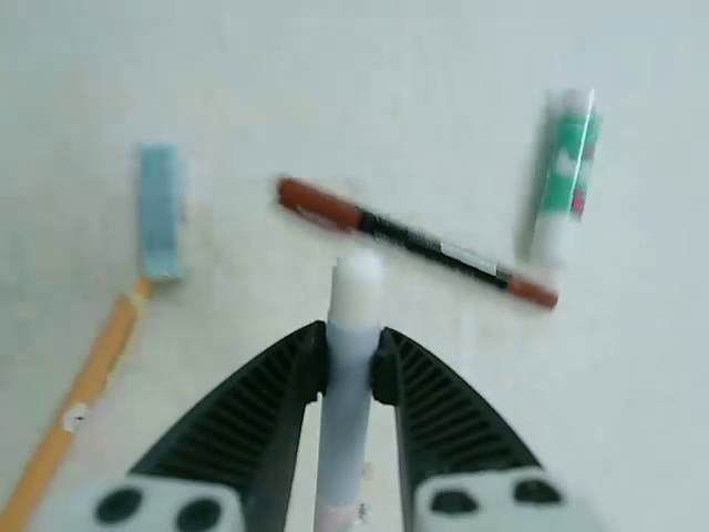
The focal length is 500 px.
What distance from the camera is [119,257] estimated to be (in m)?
0.229

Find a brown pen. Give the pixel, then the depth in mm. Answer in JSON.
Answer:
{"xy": [415, 243], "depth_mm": 240}

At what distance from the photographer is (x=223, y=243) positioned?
0.764ft

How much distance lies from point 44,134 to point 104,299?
0.261ft

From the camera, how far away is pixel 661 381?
9.58 inches

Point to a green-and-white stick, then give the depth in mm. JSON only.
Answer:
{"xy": [564, 178], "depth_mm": 240}

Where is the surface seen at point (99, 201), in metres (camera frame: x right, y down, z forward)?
(-0.121, -0.030, 0.228)

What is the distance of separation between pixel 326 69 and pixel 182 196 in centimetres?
9.0

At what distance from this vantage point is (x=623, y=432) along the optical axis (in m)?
0.241

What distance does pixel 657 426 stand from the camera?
242mm

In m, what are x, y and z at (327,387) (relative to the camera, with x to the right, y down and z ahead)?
(-0.010, 0.032, 0.134)

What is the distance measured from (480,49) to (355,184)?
0.293ft

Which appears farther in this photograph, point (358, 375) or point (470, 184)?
point (470, 184)

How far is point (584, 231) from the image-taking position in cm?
24.4

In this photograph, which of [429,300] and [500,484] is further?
[429,300]

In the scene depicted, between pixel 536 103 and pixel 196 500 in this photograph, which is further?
pixel 536 103

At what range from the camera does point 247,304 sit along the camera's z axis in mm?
233

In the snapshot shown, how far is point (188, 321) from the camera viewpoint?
0.759 ft

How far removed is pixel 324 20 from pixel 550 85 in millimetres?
113
